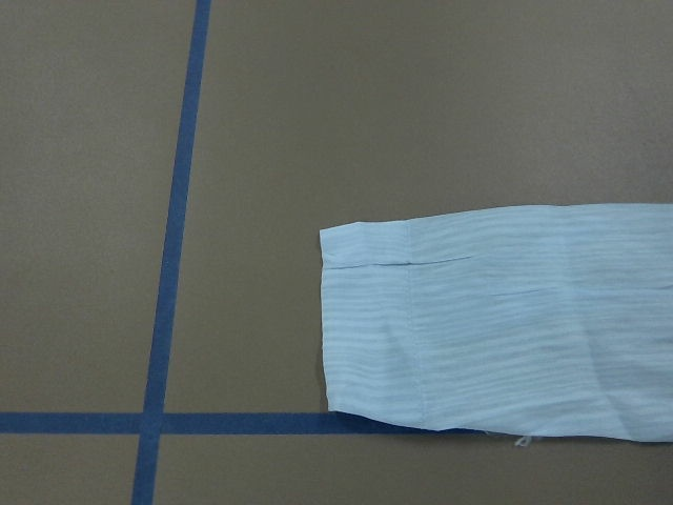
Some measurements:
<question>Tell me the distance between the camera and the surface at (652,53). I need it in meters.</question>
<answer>The depth is 0.320 m.</answer>
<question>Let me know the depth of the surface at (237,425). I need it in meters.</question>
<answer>Its depth is about 0.241 m.</answer>
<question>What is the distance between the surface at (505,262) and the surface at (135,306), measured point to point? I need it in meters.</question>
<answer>roughly 0.201 m</answer>
